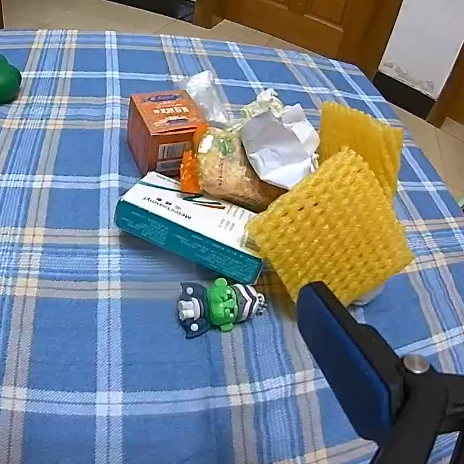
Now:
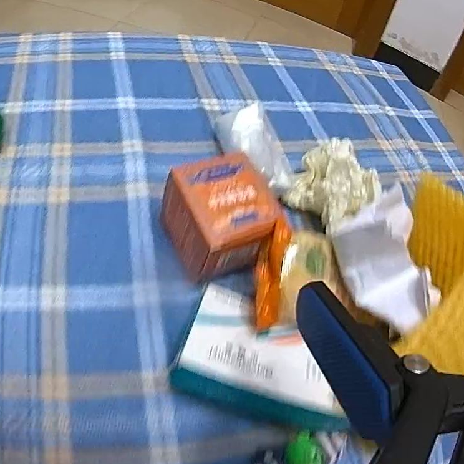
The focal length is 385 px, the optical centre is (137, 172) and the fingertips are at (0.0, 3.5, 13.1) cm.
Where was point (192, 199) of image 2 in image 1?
[142, 110]
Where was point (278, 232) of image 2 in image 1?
[199, 128]
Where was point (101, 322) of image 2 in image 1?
[75, 197]
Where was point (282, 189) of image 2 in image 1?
[220, 124]
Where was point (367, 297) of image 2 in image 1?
[269, 174]
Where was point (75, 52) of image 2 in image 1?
[78, 42]
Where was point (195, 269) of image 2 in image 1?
[145, 162]
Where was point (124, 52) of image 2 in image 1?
[116, 44]
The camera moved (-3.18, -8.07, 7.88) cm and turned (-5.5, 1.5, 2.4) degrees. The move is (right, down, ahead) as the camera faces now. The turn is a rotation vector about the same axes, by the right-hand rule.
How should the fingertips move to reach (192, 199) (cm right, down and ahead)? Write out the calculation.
Same point in image 1: (142, 110)
Lens distortion: small
With the camera's turn undone = (142, 110) rotated by (5.5, -1.5, -2.4) degrees = (128, 71)
Parallax in y = 71 - 199 = -128 px
Pixels from centre = 71 - 172 = -101 px
Depth = (focal length * move down - pixels from centre * move ahead) / parallax = (385 * (-8.07) - (-101) * 7.88) / (-128) = (-3106.95 - (-795.88)) / (-128) = -2311.07 / (-128) = 18.1 cm
Right of the camera = (x - centre x) * depth / focal length = (192 - 137) * 18.1 / 385 = 2.6 cm
Down from the camera = (y - centre y) * depth / focal length = (199 - 172) * 18.1 / 385 = 1.3 cm
From the fingertips = (right, down, depth) - fingertips = (2.6, 1.3, 18.1) - (0.0, 3.5, 13.1) = (2.6, -2.2, 5.0) cm
Would the fingertips close on that exact spot? no
